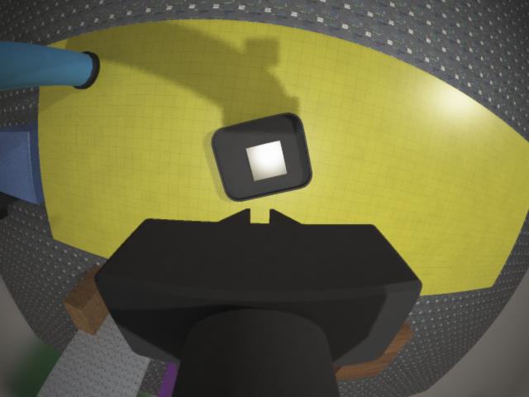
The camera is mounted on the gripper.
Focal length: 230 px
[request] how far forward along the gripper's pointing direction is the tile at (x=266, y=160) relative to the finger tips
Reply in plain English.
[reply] In the pointing direction, the distance still to close between the jaws and the tile at (x=266, y=160) is 28.6 centimeters.
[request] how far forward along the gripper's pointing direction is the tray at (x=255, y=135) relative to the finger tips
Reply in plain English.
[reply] In the pointing direction, the distance still to close between the jaws and the tray at (x=255, y=135) is 28.9 centimeters.
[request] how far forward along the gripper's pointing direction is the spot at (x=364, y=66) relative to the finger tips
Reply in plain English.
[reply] In the pointing direction, the distance still to close between the jaws and the spot at (x=364, y=66) is 29.2 centimeters.
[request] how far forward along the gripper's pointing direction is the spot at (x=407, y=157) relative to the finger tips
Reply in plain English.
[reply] In the pointing direction, the distance still to close between the jaws and the spot at (x=407, y=157) is 28.6 centimeters.
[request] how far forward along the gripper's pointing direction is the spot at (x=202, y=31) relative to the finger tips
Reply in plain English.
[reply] In the pointing direction, the distance still to close between the jaws and the spot at (x=202, y=31) is 29.8 centimeters.
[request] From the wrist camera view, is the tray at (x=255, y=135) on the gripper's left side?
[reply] Yes
